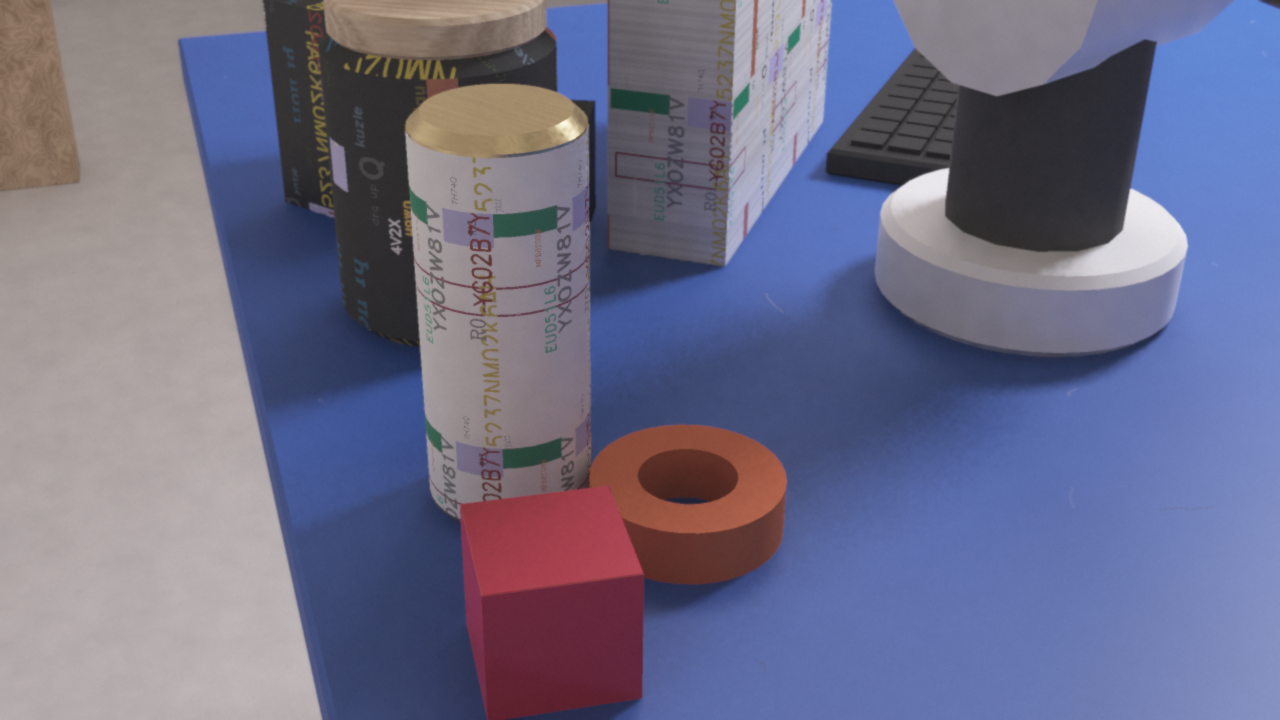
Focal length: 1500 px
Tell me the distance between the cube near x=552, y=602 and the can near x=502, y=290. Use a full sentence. A string stretched from the cube near x=552, y=602 to the can near x=502, y=290 would measure 9.6 centimetres.
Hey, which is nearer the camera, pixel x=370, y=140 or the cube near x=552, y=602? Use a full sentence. Comparing pixel x=370, y=140 and the cube near x=552, y=602, the smaller distance from the camera belongs to the cube near x=552, y=602.
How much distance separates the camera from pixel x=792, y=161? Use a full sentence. Along the camera's viewing axis, pixel x=792, y=161 is 75.6 centimetres out.
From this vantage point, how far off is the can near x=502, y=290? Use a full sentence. Measured from the camera, the can near x=502, y=290 is 43.3 centimetres away.
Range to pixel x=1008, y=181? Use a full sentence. Pixel x=1008, y=181 lies at roughly 58.0 centimetres from the camera.
